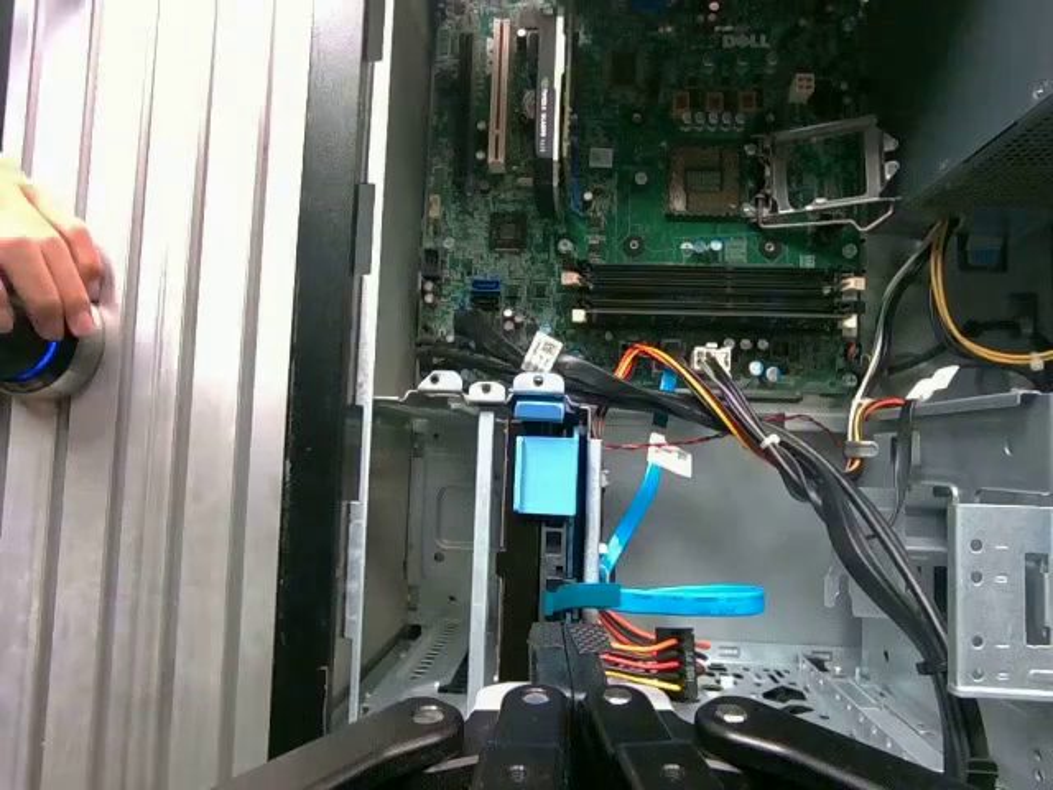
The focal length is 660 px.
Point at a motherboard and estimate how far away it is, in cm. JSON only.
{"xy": [660, 171], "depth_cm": 36.9}
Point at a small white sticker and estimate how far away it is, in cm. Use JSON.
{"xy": [675, 460], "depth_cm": 31.5}
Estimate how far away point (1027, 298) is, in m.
0.358
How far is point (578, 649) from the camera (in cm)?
15.0
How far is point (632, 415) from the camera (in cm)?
33.2
